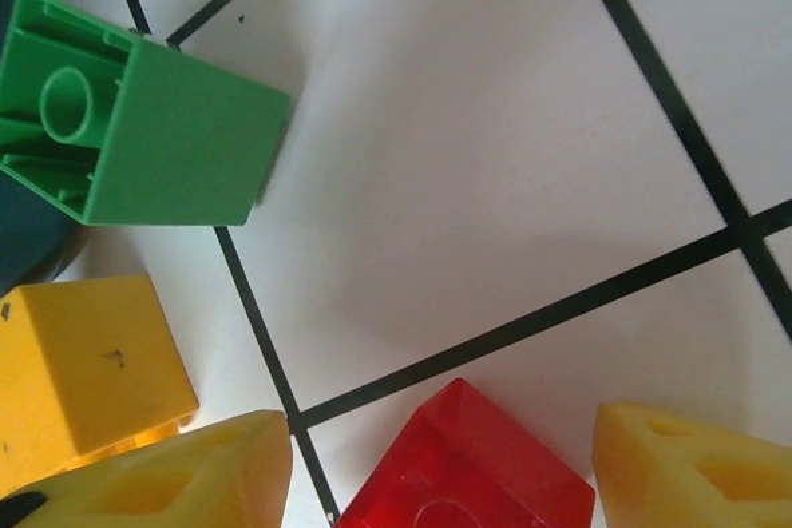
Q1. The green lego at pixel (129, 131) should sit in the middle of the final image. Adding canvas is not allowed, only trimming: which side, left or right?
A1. right

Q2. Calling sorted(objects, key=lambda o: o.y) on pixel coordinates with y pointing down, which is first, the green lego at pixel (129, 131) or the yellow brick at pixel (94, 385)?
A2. the green lego

